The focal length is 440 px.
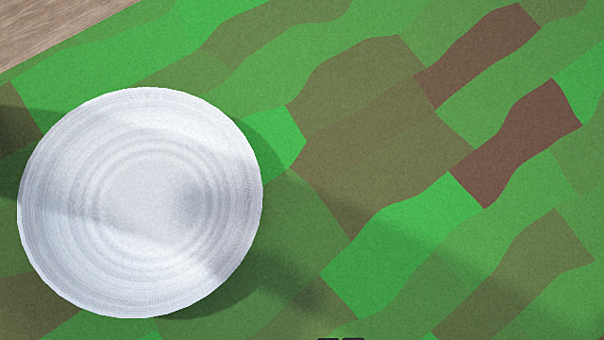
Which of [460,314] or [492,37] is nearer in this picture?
[460,314]

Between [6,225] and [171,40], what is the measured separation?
21.6cm

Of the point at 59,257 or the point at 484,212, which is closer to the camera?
the point at 59,257

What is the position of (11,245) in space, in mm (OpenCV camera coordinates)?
(-235, 61, 358)

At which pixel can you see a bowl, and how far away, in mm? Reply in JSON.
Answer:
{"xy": [140, 202], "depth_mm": 378}

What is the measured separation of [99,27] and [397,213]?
33.1cm

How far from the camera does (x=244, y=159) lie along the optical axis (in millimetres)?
372

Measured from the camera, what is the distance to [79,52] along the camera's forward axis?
0.410 meters

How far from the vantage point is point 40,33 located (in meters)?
1.355

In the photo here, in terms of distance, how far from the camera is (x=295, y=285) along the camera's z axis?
0.381 metres

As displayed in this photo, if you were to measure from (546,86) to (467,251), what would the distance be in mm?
207

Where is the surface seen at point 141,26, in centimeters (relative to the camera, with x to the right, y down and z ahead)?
(-15.5, -13.7, 42.6)

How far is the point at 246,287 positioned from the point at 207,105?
6.18 inches

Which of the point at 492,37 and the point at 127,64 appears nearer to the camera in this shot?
the point at 127,64

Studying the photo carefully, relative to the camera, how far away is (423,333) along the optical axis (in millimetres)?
385

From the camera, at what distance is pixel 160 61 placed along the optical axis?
41.9cm

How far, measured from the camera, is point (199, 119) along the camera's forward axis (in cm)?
38.2

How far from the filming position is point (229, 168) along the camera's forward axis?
1.257 ft
